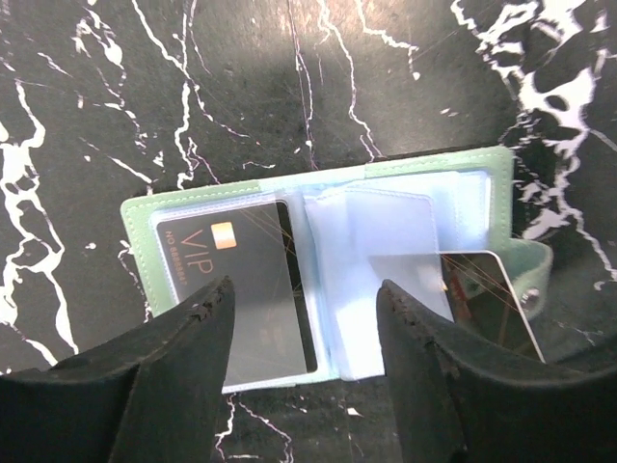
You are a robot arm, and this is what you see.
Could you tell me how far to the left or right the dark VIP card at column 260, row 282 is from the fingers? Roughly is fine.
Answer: Left 19 millimeters.
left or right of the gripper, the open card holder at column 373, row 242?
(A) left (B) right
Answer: B
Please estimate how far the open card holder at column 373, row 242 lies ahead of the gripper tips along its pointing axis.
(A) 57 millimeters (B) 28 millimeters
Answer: B
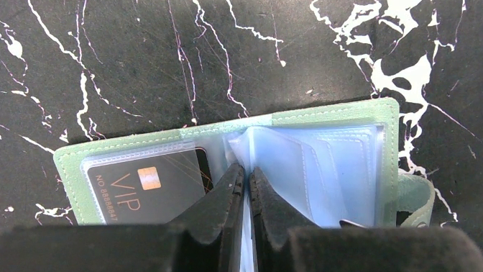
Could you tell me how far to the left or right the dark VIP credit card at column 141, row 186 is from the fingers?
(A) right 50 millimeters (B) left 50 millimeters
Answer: B
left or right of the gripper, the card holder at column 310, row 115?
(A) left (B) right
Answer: B
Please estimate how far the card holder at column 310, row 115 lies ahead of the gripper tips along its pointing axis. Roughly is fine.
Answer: 17 millimeters.
